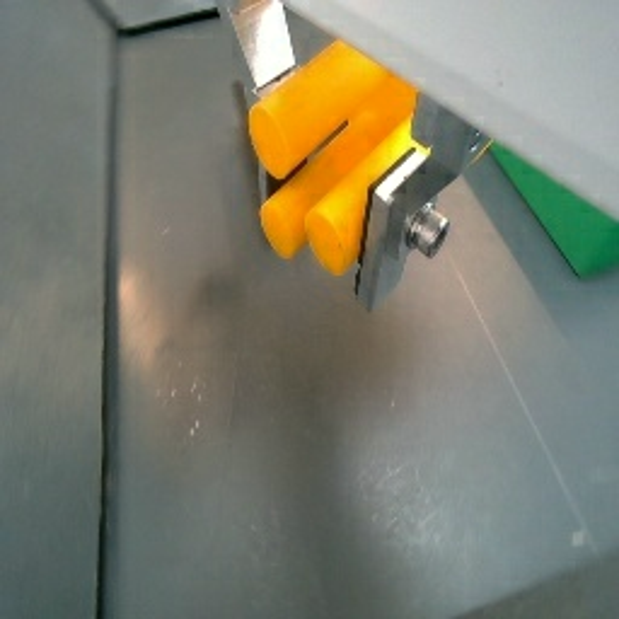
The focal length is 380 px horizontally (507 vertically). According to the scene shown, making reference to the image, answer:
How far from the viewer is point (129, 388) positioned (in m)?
0.244

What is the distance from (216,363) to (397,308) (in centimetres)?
12.7

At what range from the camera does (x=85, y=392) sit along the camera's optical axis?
0.738 ft

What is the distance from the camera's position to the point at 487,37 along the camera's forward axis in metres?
0.062

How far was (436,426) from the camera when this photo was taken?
0.226 m

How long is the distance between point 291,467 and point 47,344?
15.4 cm

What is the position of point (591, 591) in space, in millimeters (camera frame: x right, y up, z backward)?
(132, -96, -173)

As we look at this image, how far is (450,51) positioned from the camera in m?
0.067

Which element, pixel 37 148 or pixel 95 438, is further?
pixel 37 148

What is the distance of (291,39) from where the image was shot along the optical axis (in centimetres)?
42.3

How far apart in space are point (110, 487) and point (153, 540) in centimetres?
3.7

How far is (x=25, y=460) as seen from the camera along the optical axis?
0.189 m

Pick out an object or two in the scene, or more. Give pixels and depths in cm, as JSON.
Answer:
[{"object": "green board", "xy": [576, 223], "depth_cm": 26.2}]

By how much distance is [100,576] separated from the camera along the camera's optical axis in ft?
0.647

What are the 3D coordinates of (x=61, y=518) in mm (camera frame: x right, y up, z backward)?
(-121, -78, -189)

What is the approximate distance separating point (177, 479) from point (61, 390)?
77 millimetres

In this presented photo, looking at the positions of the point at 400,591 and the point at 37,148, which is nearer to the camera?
the point at 400,591

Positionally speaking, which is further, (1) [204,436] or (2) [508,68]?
(1) [204,436]
